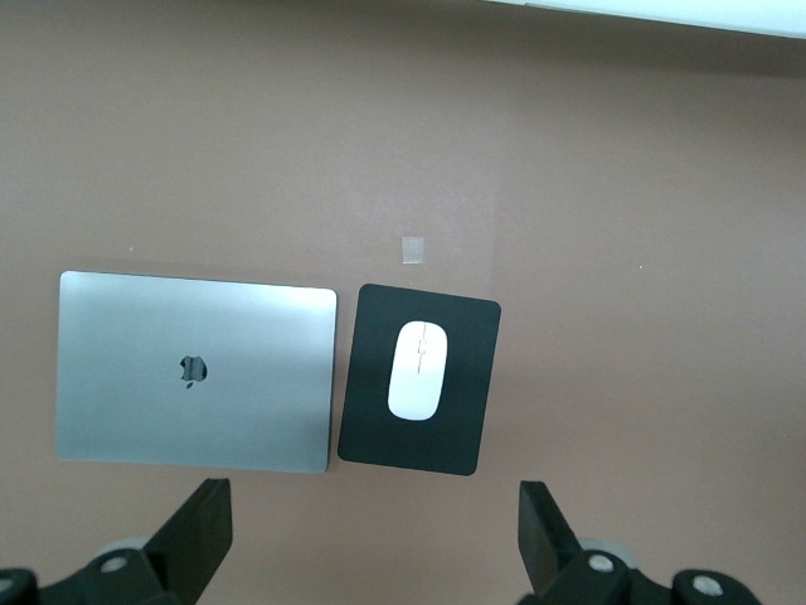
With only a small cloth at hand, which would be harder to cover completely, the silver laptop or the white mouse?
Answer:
the silver laptop
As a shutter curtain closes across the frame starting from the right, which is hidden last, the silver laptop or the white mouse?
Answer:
the silver laptop
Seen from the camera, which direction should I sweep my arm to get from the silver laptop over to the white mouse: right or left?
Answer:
right
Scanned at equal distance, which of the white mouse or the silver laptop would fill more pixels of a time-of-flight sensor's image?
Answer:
the silver laptop
